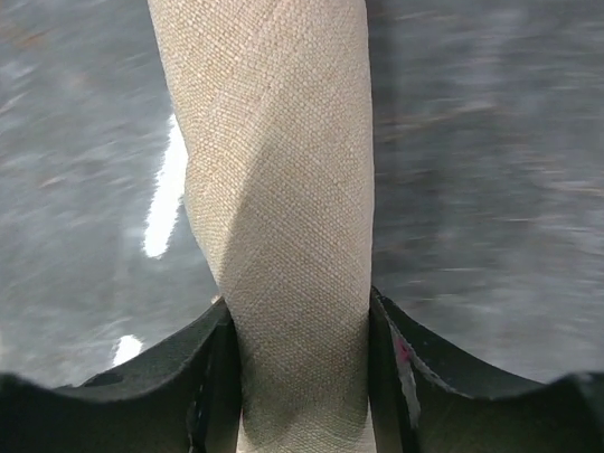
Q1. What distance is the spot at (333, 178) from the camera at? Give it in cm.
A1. 10.7

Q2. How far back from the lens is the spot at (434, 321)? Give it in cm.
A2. 15.2

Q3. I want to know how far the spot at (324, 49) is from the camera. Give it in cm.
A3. 10.3

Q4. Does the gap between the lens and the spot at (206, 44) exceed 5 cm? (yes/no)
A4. Yes.

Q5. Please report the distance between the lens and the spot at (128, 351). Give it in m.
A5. 0.169

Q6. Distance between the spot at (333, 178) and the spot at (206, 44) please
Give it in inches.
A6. 1.7

